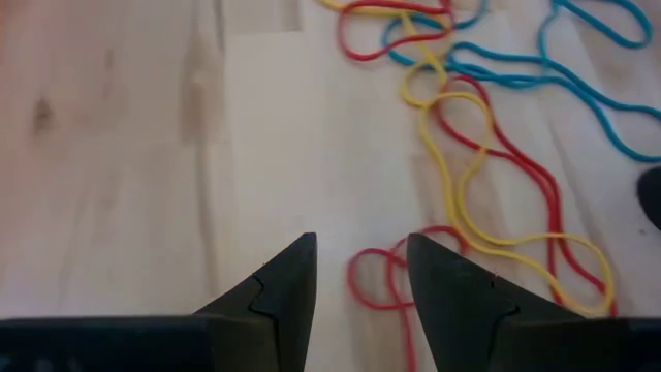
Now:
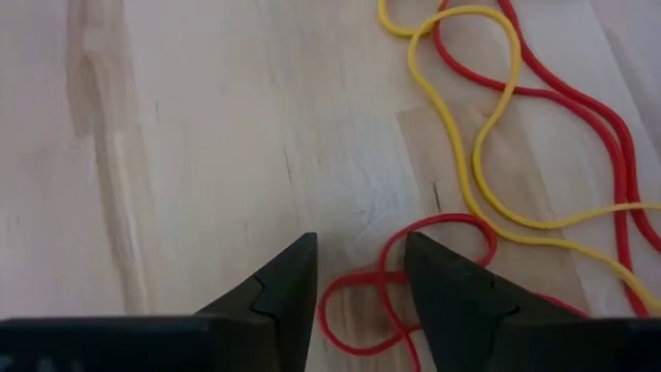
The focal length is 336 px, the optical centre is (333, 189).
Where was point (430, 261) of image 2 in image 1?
on the gripper
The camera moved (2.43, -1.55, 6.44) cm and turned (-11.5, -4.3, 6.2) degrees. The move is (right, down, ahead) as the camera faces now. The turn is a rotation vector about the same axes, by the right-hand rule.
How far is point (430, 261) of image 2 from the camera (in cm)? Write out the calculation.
Same point in image 1: it moves with the camera, so can't triangulate
Depth ≈ 7.8 cm
